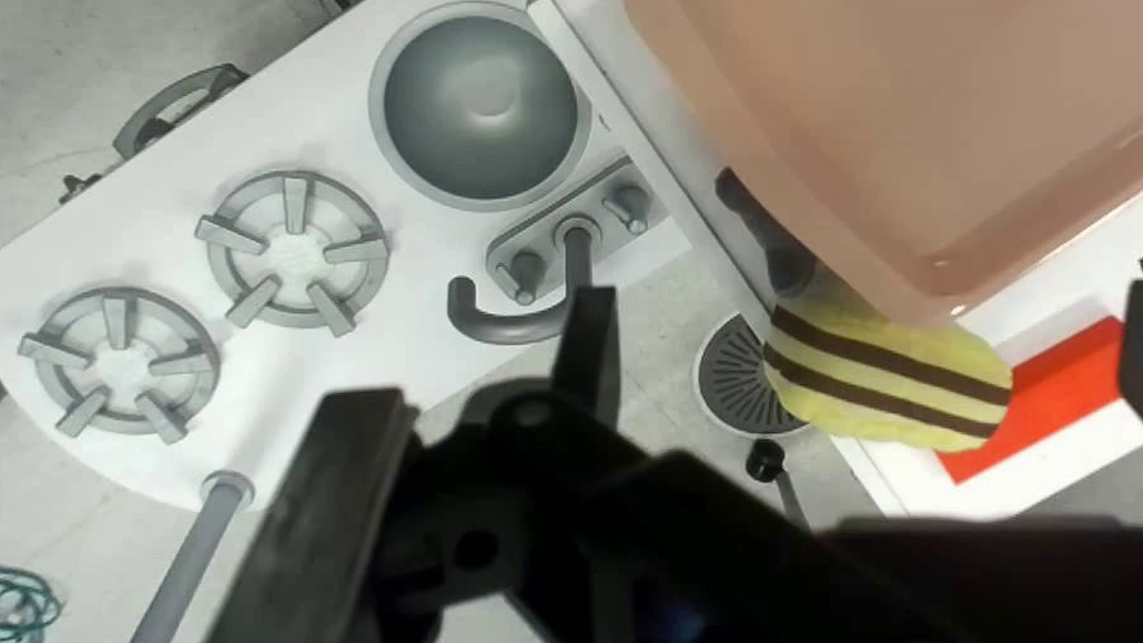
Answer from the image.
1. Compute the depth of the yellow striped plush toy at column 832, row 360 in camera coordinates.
12.1 inches
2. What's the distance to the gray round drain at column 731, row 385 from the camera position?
51.6 inches
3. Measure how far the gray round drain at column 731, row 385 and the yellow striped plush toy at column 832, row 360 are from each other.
40.2 inches
